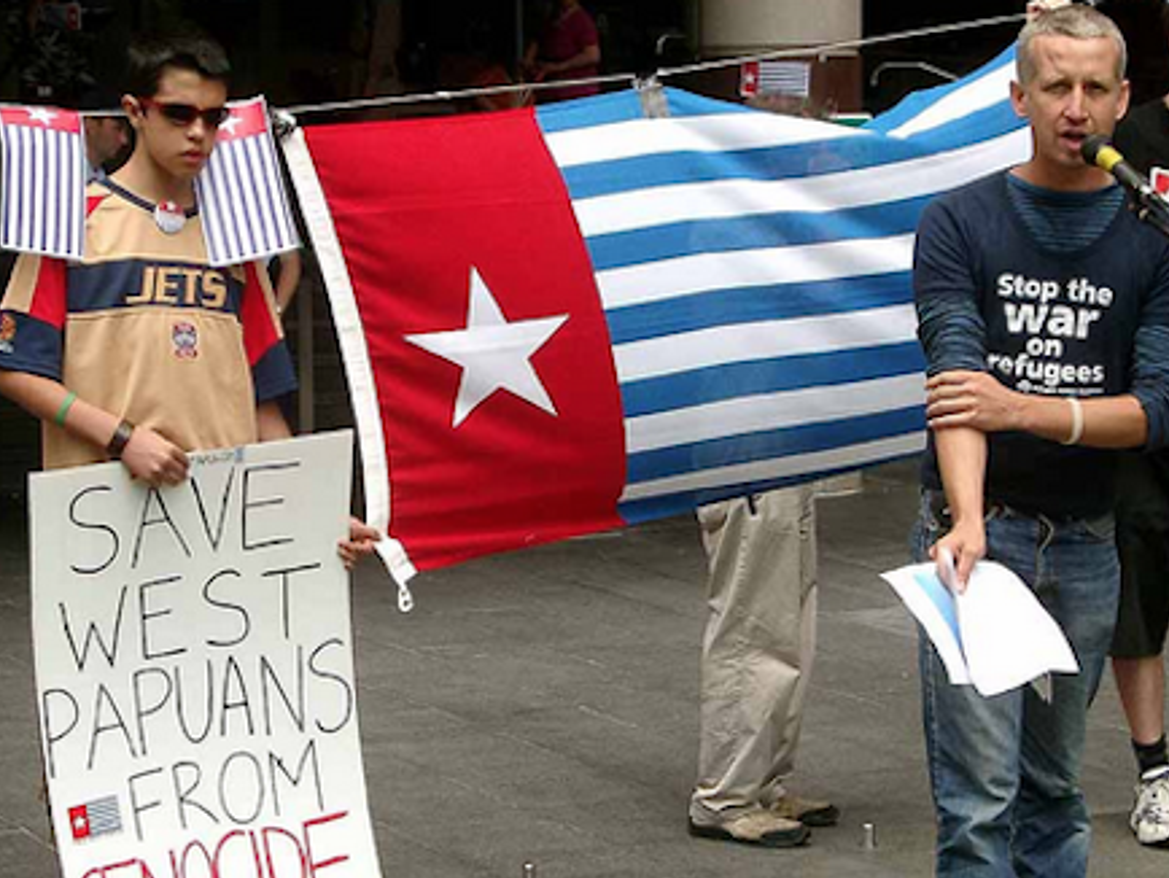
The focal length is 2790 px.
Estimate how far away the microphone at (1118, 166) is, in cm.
511.7
